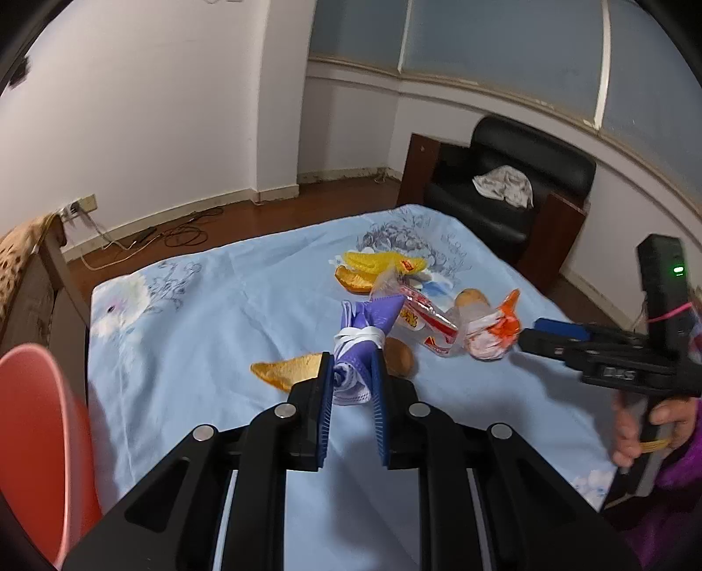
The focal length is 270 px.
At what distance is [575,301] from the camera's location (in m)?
1.23

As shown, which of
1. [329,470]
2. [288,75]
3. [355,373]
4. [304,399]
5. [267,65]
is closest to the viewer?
[304,399]

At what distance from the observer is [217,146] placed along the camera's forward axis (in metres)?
1.26

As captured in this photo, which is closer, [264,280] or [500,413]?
[500,413]

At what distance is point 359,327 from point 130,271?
1319 mm

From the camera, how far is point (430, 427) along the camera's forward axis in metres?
0.07

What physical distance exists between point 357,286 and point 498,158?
5.151ft

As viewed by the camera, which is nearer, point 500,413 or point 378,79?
point 500,413

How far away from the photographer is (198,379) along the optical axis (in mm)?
178

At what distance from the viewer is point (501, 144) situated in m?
1.26

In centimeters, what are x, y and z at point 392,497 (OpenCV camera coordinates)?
(2.6, 13.3, 13.3)

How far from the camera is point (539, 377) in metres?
0.21

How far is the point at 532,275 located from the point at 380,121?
69.32 inches

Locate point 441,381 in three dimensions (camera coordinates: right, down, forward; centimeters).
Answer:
(7.5, 7.7, 20.8)

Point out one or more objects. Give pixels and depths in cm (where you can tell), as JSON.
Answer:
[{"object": "pink bin", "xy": [30, 439]}, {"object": "black armchair", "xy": [479, 212], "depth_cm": 102.0}, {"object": "yellow wrapper", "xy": [381, 264]}, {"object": "light blue flowered sheet", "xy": [210, 307], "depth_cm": 23.4}, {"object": "walnut", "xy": [398, 356], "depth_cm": 19.2}, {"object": "purple face mask", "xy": [366, 327], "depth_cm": 14.2}]

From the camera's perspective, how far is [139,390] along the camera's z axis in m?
0.15

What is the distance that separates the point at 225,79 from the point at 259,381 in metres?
1.60

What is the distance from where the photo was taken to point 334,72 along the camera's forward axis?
1428 millimetres
